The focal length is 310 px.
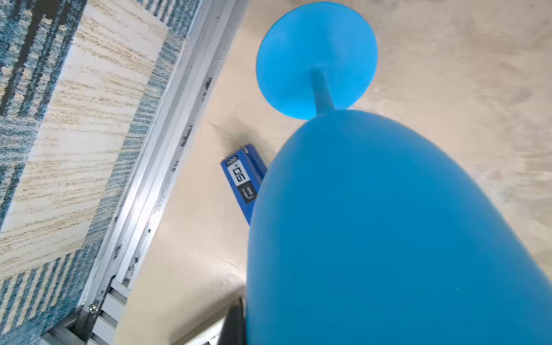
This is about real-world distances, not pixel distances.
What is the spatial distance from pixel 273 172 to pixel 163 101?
0.297 metres

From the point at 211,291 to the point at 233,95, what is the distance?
0.183 m

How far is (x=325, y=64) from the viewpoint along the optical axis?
7.45 inches

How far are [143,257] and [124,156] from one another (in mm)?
108

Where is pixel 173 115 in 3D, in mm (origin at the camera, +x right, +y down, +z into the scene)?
(-117, -61, 337)

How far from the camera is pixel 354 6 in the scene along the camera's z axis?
0.892 ft

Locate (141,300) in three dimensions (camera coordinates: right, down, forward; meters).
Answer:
(-0.145, 0.126, 0.328)

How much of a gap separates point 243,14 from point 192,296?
0.267 m

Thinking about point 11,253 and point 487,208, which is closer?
point 487,208

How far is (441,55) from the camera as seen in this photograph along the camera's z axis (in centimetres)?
26.6

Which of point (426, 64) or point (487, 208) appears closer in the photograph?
point (487, 208)

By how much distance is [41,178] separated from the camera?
24.5cm

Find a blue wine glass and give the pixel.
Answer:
(397, 263)

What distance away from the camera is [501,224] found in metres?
0.080

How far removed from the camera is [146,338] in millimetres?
329

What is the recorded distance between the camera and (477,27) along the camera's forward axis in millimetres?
260

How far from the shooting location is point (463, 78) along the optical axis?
26.5 cm
